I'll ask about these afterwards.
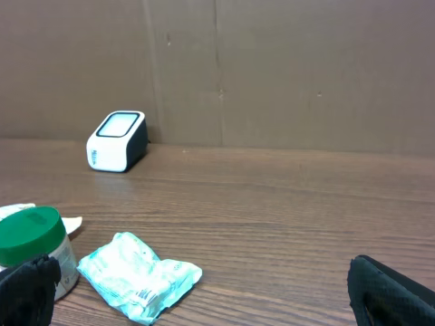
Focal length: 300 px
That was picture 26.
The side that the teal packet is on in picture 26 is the left.
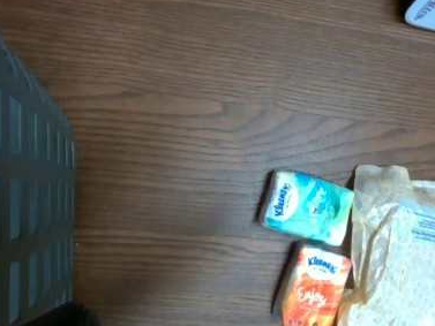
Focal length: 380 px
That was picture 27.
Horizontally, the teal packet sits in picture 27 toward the right.
